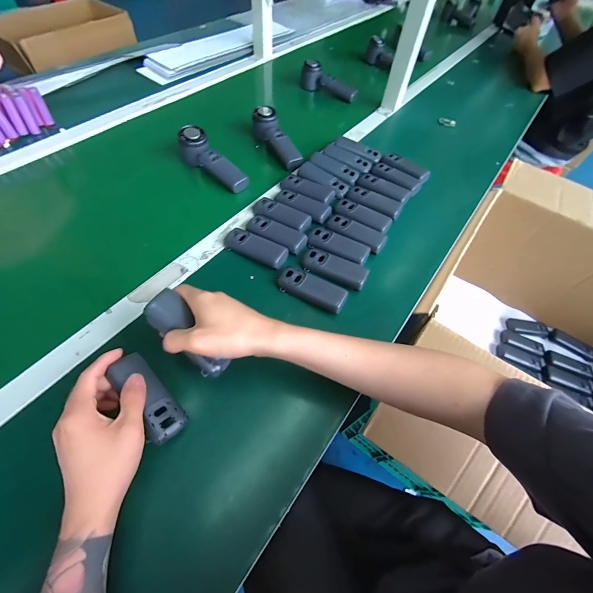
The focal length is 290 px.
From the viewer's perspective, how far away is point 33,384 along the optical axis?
358 mm

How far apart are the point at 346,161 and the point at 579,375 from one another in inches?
30.02

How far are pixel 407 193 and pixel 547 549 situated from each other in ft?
1.711

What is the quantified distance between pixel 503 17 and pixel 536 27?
0.231 m

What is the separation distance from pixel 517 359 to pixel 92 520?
868 mm

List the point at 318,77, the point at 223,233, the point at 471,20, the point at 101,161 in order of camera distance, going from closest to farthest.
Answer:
the point at 223,233 < the point at 318,77 < the point at 101,161 < the point at 471,20

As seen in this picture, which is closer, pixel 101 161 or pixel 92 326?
pixel 92 326

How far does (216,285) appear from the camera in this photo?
1.475 feet

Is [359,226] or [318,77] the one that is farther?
[318,77]

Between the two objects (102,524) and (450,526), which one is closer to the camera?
(102,524)

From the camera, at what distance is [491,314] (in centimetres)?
82.7

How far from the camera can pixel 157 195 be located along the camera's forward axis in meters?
1.071

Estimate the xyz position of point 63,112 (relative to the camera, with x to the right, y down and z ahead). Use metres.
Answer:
(-0.579, -0.457, 0.731)

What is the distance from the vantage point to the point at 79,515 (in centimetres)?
24.9

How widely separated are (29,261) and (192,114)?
2.223ft

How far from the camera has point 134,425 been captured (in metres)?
0.287

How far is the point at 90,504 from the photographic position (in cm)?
25.1

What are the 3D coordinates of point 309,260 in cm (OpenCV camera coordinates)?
(2.0, -5.8, 46.7)

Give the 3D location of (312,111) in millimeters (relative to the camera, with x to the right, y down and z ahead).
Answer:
(47, -536, 852)

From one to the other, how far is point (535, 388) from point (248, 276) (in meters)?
0.369

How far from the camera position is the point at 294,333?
1.017 ft

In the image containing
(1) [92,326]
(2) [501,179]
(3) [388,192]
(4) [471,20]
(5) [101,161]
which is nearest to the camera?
(1) [92,326]

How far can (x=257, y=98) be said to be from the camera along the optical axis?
942 millimetres
